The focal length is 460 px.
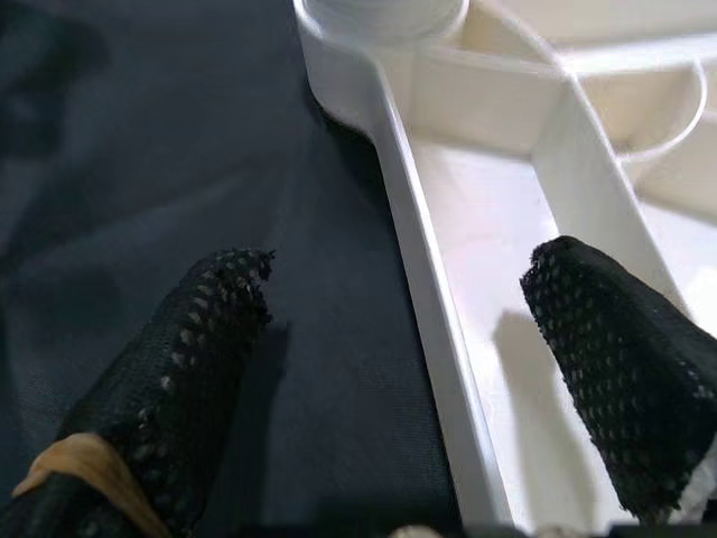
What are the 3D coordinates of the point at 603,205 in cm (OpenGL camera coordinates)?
(7.1, 1.7, -13.1)

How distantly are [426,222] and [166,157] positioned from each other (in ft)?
0.334

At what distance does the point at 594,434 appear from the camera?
78 mm

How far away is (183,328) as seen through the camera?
0.069m

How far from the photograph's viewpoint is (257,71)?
0.176 meters

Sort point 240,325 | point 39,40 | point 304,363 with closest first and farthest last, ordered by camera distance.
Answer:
point 240,325, point 304,363, point 39,40

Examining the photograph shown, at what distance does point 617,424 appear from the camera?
7.2cm

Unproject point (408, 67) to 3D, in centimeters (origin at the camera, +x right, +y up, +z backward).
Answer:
(1.5, 6.0, -14.0)

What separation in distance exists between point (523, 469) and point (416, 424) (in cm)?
3.3

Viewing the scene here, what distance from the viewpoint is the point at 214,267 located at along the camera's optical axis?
0.086 metres

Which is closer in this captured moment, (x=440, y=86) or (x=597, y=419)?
(x=597, y=419)

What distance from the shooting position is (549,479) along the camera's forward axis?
0.394 ft

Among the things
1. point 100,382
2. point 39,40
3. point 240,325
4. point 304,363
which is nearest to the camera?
point 100,382

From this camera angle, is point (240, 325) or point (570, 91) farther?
point (570, 91)

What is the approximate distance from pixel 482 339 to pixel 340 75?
9.2 cm

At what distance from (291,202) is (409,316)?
57 mm

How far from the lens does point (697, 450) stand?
0.058 m

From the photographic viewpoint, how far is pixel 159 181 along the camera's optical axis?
0.499 feet

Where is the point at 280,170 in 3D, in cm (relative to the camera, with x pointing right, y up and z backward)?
(-2.7, 3.2, -15.8)

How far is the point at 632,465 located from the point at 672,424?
0.041 feet

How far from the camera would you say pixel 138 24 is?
0.182 m

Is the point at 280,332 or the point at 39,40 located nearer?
the point at 280,332

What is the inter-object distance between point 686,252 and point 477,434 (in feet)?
0.381
